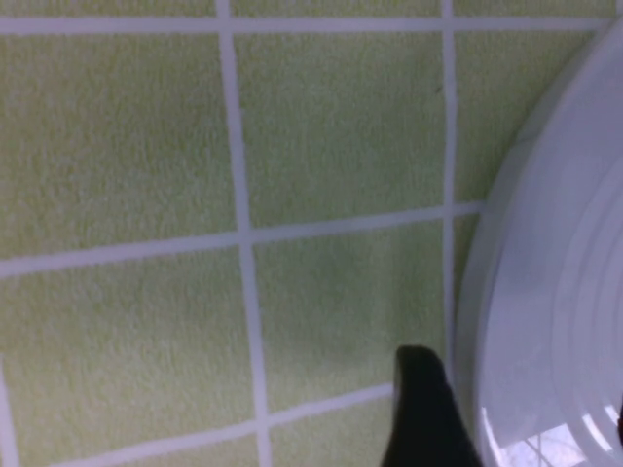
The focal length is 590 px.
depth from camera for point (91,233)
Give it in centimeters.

11.7 centimetres

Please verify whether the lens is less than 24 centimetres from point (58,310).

yes

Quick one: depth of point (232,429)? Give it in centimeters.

13.3 centimetres

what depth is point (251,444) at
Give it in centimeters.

13.5 centimetres

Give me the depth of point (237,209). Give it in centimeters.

12.7 centimetres

